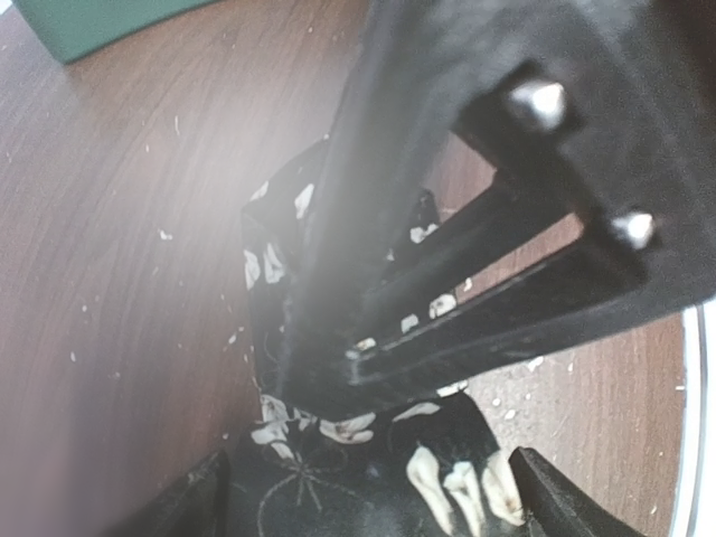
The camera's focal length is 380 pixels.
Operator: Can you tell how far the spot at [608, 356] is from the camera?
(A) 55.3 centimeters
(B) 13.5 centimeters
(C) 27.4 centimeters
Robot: (B)
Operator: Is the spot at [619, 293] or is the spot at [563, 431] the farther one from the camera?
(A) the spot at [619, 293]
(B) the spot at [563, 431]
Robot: (B)
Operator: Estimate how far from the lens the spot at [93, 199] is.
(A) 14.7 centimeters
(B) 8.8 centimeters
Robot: (A)
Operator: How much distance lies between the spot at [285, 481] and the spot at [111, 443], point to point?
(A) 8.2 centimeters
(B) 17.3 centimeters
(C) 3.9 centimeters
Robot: (A)
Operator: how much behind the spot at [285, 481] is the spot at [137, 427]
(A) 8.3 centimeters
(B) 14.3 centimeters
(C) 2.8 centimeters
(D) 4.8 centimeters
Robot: (C)
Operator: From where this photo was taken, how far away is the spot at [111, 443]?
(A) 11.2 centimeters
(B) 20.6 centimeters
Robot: (A)
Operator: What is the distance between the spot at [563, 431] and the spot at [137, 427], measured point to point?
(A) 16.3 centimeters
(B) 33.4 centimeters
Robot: (A)
